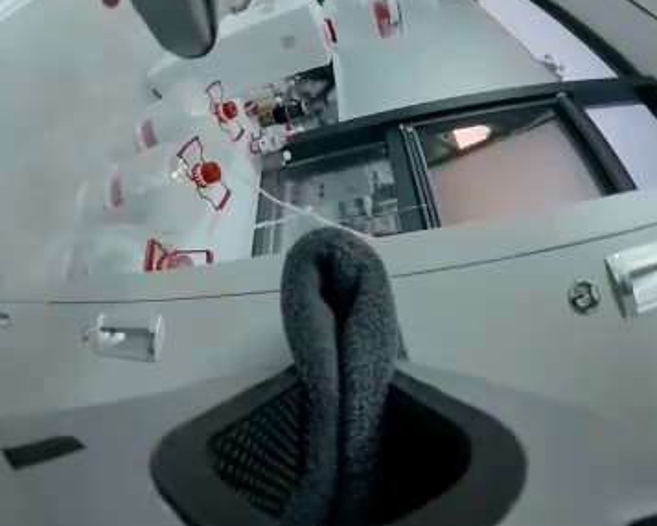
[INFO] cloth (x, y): <339, 366>
